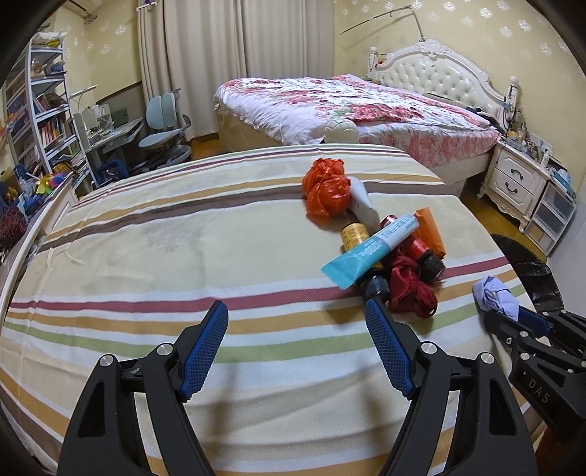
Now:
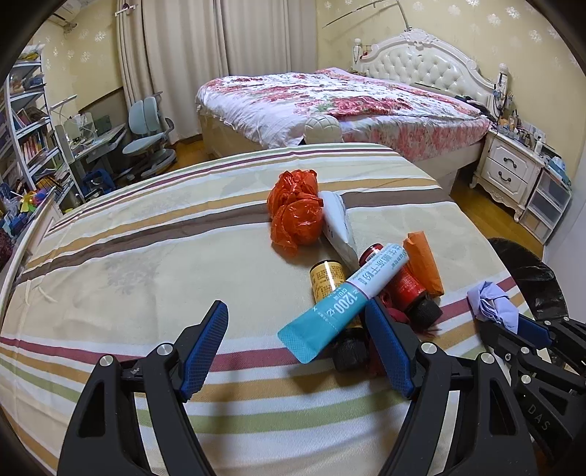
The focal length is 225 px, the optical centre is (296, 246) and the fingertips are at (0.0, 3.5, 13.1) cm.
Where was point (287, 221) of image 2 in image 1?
[322, 194]
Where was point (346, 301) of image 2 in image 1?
[373, 247]
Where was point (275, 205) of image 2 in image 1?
[310, 184]
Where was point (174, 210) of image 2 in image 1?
[213, 188]
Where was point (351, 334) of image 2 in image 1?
[376, 272]
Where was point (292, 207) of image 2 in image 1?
[326, 184]
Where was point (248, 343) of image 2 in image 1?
[288, 284]
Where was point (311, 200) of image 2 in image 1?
[342, 179]
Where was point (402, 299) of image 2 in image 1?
[413, 254]
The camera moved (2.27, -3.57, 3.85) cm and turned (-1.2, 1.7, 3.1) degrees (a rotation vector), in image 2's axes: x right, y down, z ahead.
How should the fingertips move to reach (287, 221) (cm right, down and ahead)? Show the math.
Match in image 1: (322, 194)
Lens distortion: small
Without the rotation = (322, 194) rotated by (1.2, -1.7, -3.1) degrees = (312, 188)
Shift in y = 188 - 221 = -33 px
Pixels from centre = 188 - 246 = -58 px
Depth = (focal length * move down - pixels from centre * move ahead) / shift = (225 * (-3.57) - (-58) * 3.85) / (-33) = (-803.25 - (-223.3)) / (-33) = -579.95 / (-33) = 17.6 cm
Right of the camera = (x - centre x) * depth / focal length = (287 - 296) * 17.6 / 225 = -0.7 cm
Down from the camera = (y - centre y) * depth / focal length = (221 - 246) * 17.6 / 225 = -2.0 cm
Offset = (right, down, depth) - fingertips = (-0.7, -2.0, 17.6) - (0.0, 3.5, 13.1) = (-0.7, -5.5, 4.5) cm
Would closing now pinch that exact spot? no
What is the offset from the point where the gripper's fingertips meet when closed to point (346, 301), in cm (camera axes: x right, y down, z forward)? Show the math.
Match in image 1: (373, 247)
Lens distortion: small
Without the rotation = (373, 247) rotated by (1.2, -1.7, -3.1) degrees = (365, 238)
Shift in y = 238 - 301 = -63 px
Pixels from centre = 238 - 246 = -8 px
Depth = (focal length * move down - pixels from centre * move ahead) / shift = (225 * (-3.57) - (-8) * 3.85) / (-63) = (-803.25 - (-30.8)) / (-63) = -772.45 / (-63) = 12.3 cm
Right of the camera = (x - centre x) * depth / focal length = (346 - 296) * 12.3 / 225 = 2.7 cm
Down from the camera = (y - centre y) * depth / focal length = (301 - 246) * 12.3 / 225 = 3.0 cm
Offset = (right, down, depth) - fingertips = (2.7, 3.0, 12.3) - (0.0, 3.5, 13.1) = (2.7, -0.5, -0.8) cm
Would closing now pinch that exact spot? maybe
